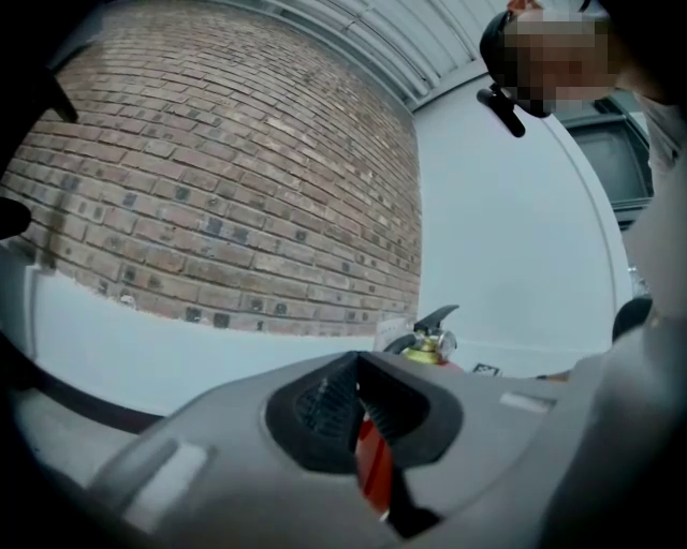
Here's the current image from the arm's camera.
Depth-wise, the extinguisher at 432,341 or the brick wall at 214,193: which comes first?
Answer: extinguisher
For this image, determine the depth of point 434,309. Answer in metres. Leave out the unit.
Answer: 0.836
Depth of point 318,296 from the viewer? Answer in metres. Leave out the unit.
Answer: 0.523
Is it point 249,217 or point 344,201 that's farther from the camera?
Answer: point 344,201
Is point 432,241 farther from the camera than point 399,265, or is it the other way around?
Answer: point 432,241
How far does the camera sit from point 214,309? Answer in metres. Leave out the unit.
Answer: 0.334
